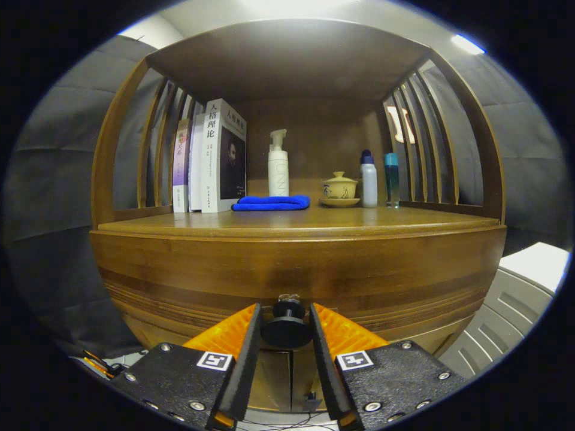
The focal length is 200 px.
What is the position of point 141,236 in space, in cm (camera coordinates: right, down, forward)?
(-15.3, 2.3, 16.3)

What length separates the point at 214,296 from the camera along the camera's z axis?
0.158m

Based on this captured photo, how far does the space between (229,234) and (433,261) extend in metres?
0.194

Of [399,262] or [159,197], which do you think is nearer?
[399,262]

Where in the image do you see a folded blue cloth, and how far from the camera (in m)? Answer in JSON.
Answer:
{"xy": [272, 203], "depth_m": 0.359}

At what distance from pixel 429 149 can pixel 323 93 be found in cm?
34.1

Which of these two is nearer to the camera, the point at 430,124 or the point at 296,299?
the point at 296,299

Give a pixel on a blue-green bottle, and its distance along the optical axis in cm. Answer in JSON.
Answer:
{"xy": [392, 178], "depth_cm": 40.5}

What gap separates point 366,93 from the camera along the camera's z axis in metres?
0.412

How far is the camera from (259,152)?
499mm

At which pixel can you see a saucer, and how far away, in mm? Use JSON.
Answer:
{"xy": [340, 203], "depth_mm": 387}

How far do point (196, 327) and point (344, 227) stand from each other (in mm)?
189

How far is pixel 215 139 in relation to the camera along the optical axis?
32.1 centimetres

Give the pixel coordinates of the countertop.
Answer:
(303, 224)

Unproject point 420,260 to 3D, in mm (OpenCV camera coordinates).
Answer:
(124, 46, 147)

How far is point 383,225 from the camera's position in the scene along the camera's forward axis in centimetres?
16.0

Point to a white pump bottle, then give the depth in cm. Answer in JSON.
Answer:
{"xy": [278, 166], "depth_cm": 39.6}

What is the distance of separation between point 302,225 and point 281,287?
65 millimetres

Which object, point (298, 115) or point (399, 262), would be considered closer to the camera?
point (399, 262)

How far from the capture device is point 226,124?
349mm

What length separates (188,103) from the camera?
371mm

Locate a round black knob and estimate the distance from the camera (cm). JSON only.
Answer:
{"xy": [286, 326], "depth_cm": 11.5}

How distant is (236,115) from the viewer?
0.395 metres
